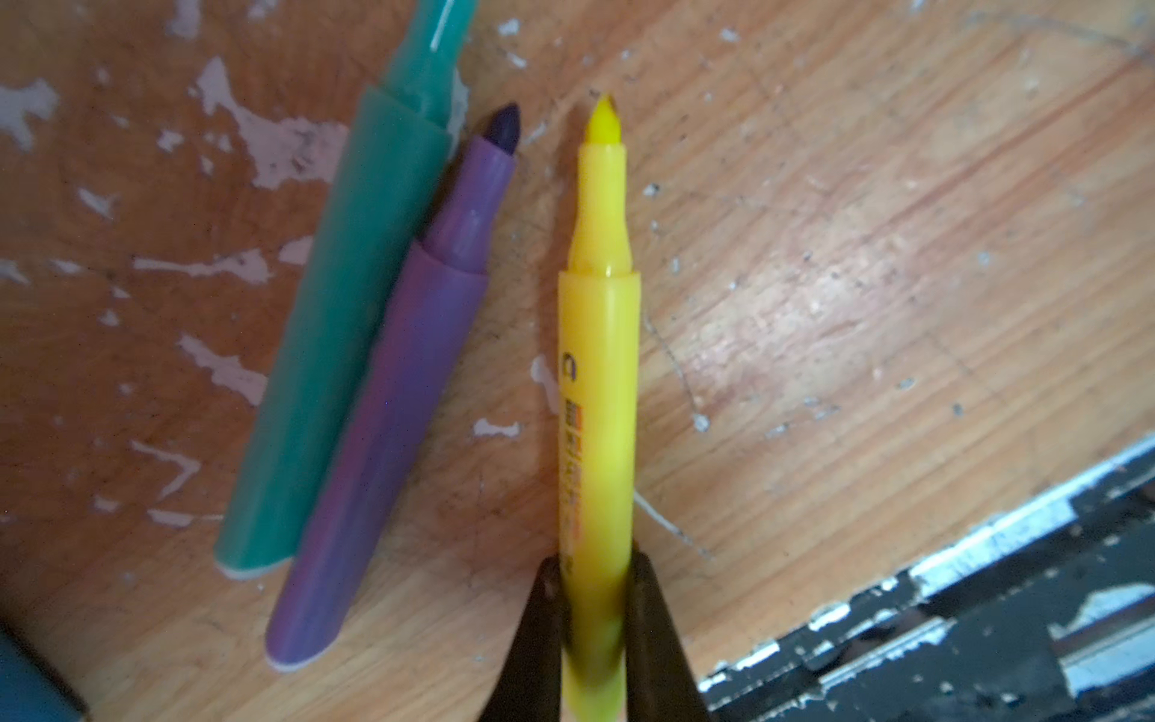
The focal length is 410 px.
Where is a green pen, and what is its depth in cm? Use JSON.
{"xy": [394, 156], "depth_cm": 6.7}
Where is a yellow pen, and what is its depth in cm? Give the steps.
Pixel: (599, 284)
Edge pixels: (562, 409), (636, 409)
Span in pixels = 636 - 562 = 74 px
Real span ≈ 1.3 cm
Depth = focal length · real span / span in pixels = 410 · 1.3 / 74 = 7.2 cm
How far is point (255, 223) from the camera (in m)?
0.082
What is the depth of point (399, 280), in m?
0.072
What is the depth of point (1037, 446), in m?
0.086
